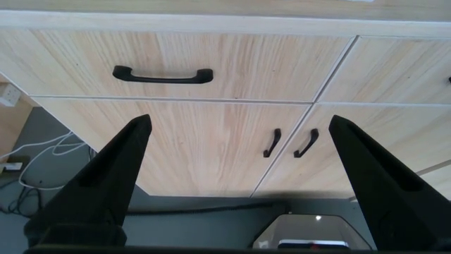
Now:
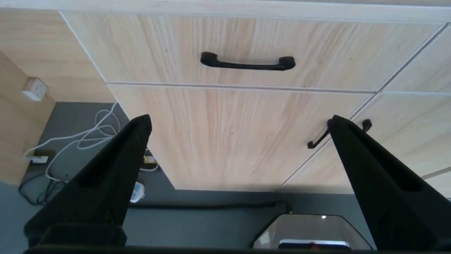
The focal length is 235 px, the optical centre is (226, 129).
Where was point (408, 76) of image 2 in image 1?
[339, 87]
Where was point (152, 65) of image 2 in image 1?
[69, 78]
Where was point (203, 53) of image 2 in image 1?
[116, 67]
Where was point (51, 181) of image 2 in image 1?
[24, 188]
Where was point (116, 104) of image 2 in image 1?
hidden
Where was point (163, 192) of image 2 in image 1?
[138, 199]
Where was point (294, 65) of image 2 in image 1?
[212, 78]
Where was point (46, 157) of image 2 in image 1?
[20, 164]
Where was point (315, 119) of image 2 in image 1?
[260, 129]
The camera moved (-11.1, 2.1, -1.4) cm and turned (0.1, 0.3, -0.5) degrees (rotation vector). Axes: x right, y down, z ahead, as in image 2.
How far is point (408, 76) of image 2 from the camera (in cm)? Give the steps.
Same point in image 1: (339, 87)
Lens distortion: small
Corrected for the turn = (339, 87) rotated by (-0.1, -0.3, 0.5) degrees = (338, 89)
Disparity in x = 338 − 408 = -70 px
Pixels from centre = 338 − 226 = 112 px
Depth = (focal length × move right − pixels from centre × move ahead) ÷ disparity = (235 × (-11.1) − 112 × (-1.4)) ÷ (-70) = (-2608.5 − (-156.8)) ÷ (-70) = -2451.7 ÷ (-70) = 35.0 cm
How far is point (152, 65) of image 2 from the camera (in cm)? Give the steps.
Same point in image 1: (69, 78)
Lens distortion: small
Corrected for the turn = (69, 78) rotated by (-0.1, -0.3, 0.5) degrees = (68, 77)
Disparity in x = 68 − 152 = -84 px
Pixels from centre = 68 − 226 = -158 px
Depth = (focal length × move right − pixels from centre × move ahead) ÷ disparity = (235 × (-11.1) − (-158) × (-1.4)) ÷ (-84) = (-2608.5 − 221.2) ÷ (-84) = -2829.7 ÷ (-84) = 33.7 cm
